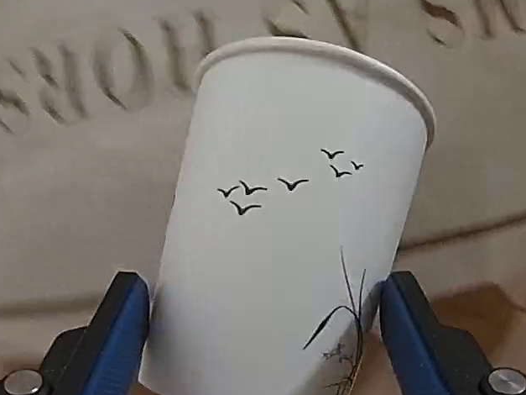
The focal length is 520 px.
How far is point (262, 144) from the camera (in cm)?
10.4
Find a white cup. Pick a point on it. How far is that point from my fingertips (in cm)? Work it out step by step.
Where the fingertips would meet: pixel (260, 280), depth ~ 13.1 cm
White cup: pixel (307, 143), depth ~ 10.4 cm
Forward = object depth - fingertip depth = 10.4 - 13.1 = -2.7 cm
Right of the fingertips ~ 1.0 cm
Down from the fingertips ~ -3.5 cm
Straight-line distance = sqrt(forward**2 + right**2 + down**2) = sqrt((-2.7)**2 + 1.0**2 + (-3.5)**2) = 4.5 cm
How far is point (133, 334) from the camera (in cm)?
10.1
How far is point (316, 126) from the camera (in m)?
0.105
